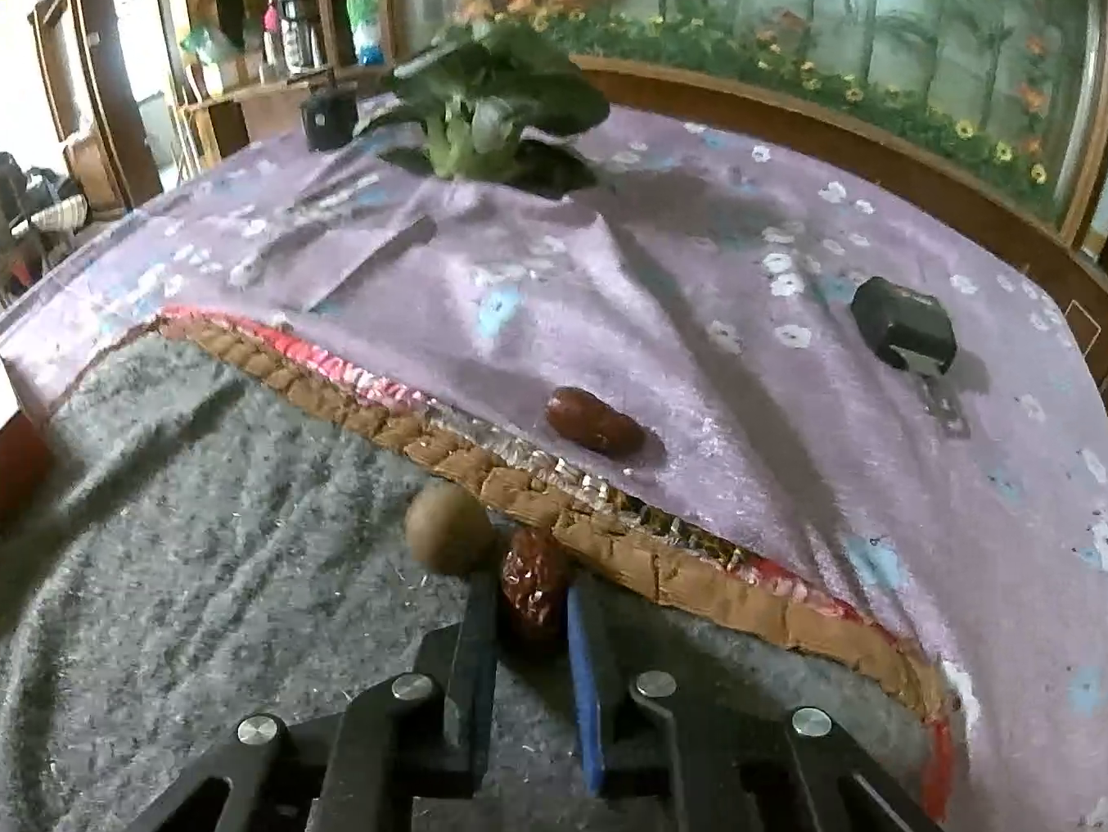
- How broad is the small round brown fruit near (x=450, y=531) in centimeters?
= 2.2
